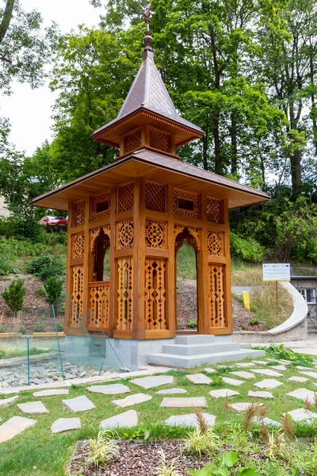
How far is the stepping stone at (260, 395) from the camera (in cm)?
445.7
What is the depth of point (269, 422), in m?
3.311
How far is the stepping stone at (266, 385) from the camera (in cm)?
503.9
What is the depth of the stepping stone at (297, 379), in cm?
541.0
